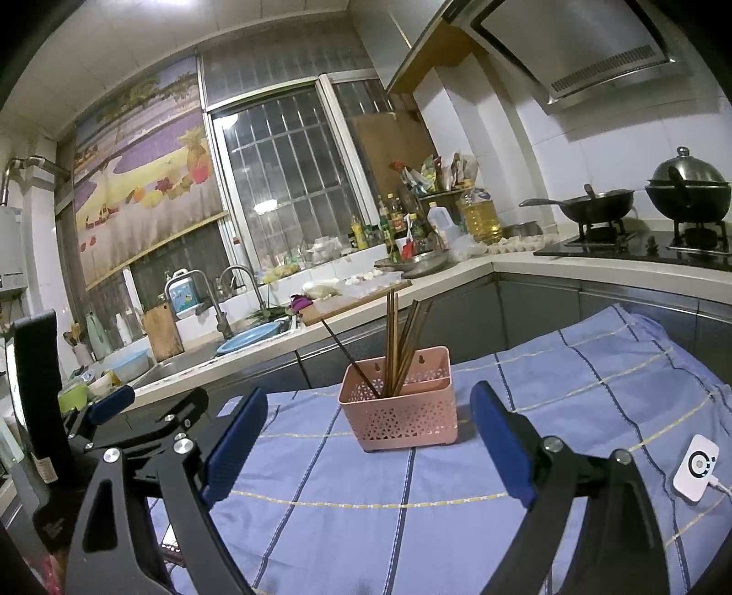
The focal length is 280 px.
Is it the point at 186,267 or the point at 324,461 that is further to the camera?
the point at 186,267

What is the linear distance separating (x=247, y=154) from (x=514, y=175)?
146.1cm

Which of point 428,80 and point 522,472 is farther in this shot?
point 428,80

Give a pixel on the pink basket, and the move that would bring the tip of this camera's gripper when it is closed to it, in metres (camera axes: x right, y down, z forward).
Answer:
(403, 405), offset (0.046, 0.088, 0.233)

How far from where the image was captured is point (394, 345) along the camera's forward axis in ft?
1.40

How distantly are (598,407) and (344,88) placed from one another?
1.97 m

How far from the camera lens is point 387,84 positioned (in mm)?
1205

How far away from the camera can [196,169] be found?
114.2 centimetres

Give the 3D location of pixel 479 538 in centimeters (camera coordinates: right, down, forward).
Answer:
(12.0, 24.2, 21.2)

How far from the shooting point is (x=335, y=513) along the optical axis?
0.996 ft

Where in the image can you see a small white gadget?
(698, 467)

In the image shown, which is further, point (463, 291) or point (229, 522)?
point (463, 291)

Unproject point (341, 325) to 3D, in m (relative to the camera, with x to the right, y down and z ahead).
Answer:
(-0.082, 0.038, 0.850)

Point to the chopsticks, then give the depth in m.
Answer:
(394, 339), 0.428 m

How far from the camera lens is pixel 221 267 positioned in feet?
4.24

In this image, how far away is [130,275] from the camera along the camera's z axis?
1.12 m

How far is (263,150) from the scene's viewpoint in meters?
1.38

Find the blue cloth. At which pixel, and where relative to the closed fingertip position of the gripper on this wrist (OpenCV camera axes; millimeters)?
[572, 394], offset (324, 92, 218)

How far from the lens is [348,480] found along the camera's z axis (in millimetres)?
361

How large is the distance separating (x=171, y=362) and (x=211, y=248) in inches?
23.83

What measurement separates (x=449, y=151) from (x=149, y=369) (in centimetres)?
192.5
